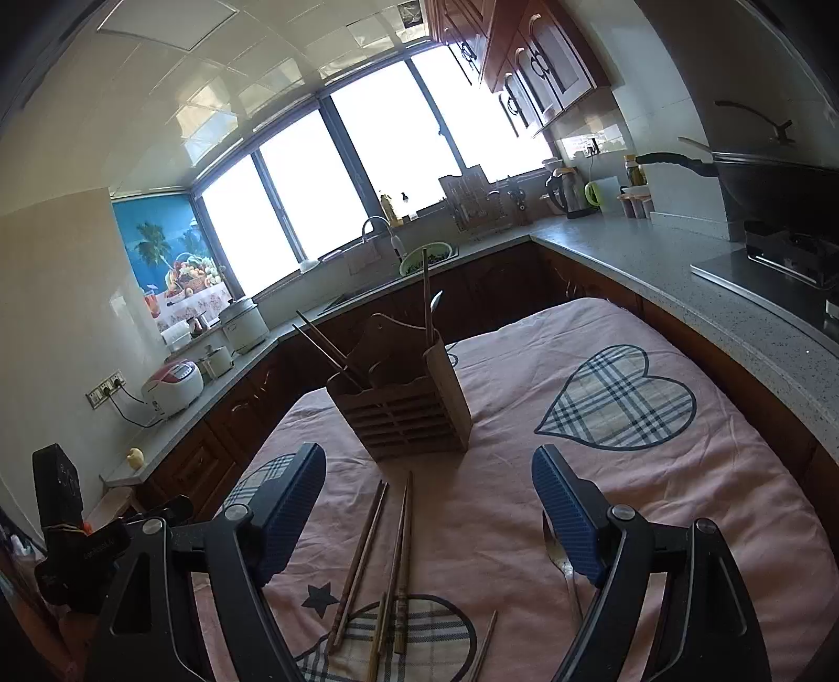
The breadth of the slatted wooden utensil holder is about 5.9 inches.
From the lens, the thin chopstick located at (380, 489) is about 14.5 inches away.
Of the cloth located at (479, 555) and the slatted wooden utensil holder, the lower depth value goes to the cloth.
